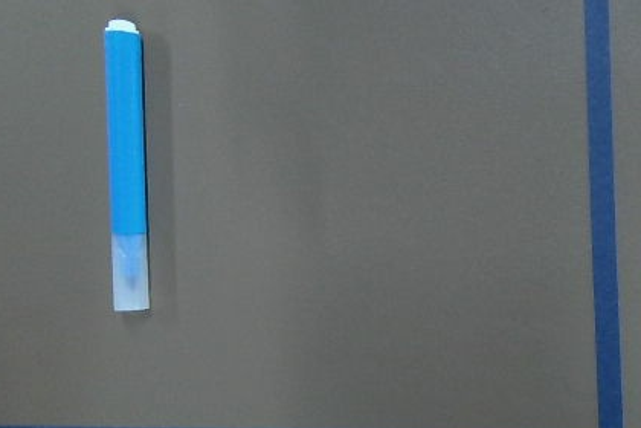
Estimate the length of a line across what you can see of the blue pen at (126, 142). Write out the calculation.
Actual size ≈ 13.4 cm
Opposite edges: (122, 20), (132, 310)
Size in the image = √((132 − 122)² + (310 − 20)²) = 290 px
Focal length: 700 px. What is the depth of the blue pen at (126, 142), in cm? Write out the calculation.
Depth = focal length × actual size / size in the image = 700 × 13.4 / 290 = 32.3 cm
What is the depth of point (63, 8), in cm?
34.2
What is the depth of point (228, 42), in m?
0.326
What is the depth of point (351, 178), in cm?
31.6
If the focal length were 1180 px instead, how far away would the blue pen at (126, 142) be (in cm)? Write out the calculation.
Depth = focal length × actual size / size in the image = 1180 × 13.4 / 290 = 54.5 cm
